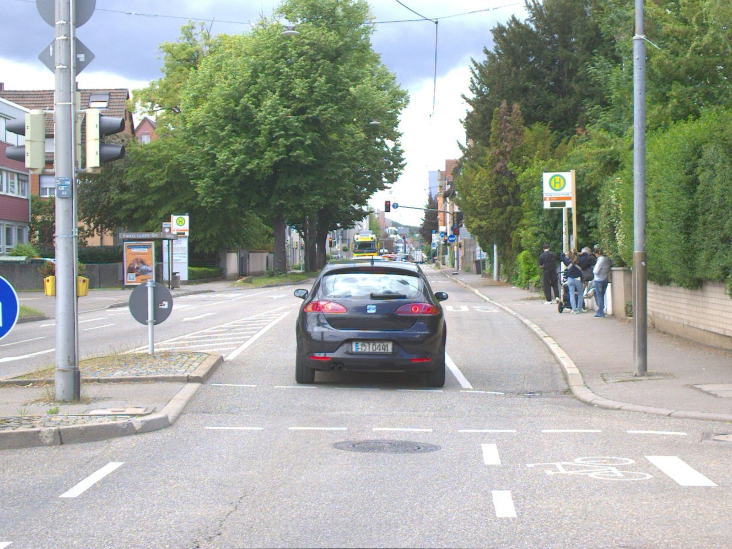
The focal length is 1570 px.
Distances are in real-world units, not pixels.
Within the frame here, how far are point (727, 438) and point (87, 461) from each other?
5.44 metres

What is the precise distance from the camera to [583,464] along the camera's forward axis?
11554mm

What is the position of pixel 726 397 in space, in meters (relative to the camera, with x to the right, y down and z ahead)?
(3.74, 1.26, 16.32)

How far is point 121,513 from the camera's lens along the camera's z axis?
9306 mm

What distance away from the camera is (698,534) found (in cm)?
874

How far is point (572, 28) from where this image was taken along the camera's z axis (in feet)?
249

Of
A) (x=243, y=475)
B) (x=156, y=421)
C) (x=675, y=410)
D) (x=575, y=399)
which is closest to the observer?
(x=243, y=475)

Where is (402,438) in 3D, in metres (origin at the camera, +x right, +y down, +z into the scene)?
(0.30, 1.36, 13.06)

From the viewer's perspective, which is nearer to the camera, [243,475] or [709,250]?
[243,475]

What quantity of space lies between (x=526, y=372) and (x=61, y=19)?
824 centimetres

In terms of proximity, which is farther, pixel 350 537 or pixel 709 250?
pixel 709 250

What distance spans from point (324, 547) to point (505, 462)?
3611mm

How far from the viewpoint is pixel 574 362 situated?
21977 millimetres

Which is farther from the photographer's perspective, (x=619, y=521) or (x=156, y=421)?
(x=156, y=421)

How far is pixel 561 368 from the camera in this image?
21.6 meters

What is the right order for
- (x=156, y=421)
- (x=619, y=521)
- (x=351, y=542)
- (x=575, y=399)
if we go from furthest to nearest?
(x=575, y=399) > (x=156, y=421) > (x=619, y=521) > (x=351, y=542)

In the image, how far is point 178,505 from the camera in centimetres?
963

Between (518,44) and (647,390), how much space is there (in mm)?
59037

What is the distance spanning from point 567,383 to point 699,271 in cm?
505

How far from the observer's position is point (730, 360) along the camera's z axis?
69.1 feet

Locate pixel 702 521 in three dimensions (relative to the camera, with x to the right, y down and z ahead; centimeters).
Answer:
(194, 142, 908)

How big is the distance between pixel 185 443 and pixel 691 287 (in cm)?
1373

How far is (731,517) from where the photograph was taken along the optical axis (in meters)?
9.24
